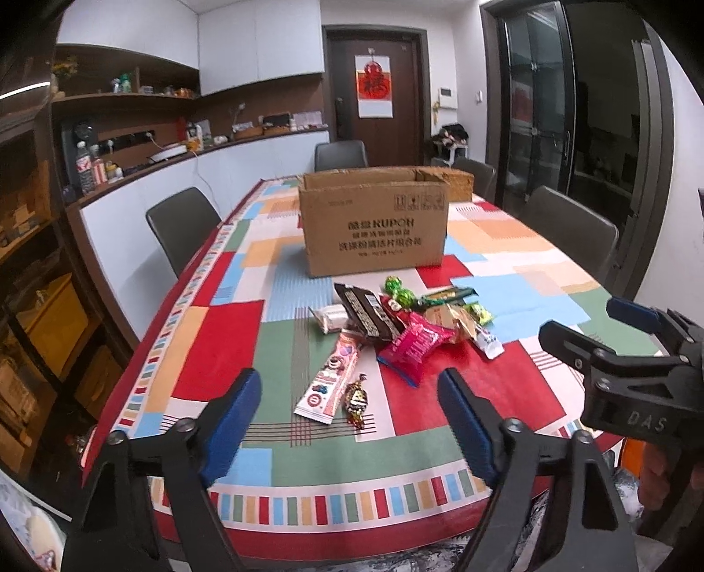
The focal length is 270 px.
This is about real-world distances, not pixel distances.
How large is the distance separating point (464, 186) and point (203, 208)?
1002 mm

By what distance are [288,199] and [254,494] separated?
877 mm

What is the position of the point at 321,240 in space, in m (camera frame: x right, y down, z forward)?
(-0.041, -0.088, 0.401)

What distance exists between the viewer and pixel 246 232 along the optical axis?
64.7 centimetres

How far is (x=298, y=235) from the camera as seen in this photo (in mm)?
603

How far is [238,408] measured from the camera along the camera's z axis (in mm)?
86

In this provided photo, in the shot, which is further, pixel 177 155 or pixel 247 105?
pixel 247 105

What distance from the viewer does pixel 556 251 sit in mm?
498

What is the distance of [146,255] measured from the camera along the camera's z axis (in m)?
0.937

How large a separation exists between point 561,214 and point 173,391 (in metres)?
0.963

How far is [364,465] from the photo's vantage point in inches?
7.87

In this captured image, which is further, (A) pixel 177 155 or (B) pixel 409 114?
(B) pixel 409 114

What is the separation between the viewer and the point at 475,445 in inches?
2.82

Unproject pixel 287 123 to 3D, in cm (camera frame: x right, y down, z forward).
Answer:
(-51.9, -148.5, 190.0)

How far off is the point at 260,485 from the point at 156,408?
16.2cm

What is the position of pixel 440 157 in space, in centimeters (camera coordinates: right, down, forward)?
(84.5, -131.1, 215.8)

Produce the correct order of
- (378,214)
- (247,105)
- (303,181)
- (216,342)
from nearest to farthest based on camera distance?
1. (216,342)
2. (378,214)
3. (303,181)
4. (247,105)

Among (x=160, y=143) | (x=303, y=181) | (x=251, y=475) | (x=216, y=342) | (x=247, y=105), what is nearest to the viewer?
(x=251, y=475)

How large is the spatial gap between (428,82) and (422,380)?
8.724 ft

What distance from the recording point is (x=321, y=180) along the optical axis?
474mm

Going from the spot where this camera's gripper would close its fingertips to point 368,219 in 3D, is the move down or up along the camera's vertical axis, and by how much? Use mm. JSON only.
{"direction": "up", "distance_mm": 153}

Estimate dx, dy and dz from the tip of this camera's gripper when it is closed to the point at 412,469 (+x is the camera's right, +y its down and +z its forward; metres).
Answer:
(0.054, 0.110, 0.062)

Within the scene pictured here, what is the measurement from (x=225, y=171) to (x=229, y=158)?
0.118m

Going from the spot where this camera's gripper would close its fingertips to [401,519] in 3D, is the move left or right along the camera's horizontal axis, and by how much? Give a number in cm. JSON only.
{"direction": "right", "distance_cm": 4.1}

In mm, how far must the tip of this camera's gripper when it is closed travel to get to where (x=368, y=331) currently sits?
158

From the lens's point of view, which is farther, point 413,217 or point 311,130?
point 311,130

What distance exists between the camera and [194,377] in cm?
28.1
